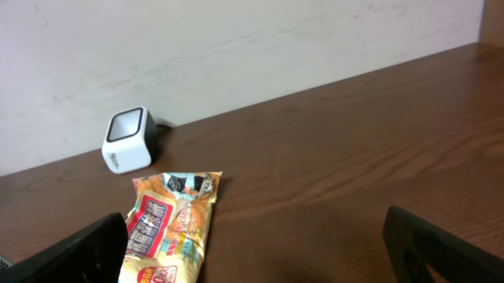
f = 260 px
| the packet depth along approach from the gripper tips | 7 in. |
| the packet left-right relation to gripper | Left. |
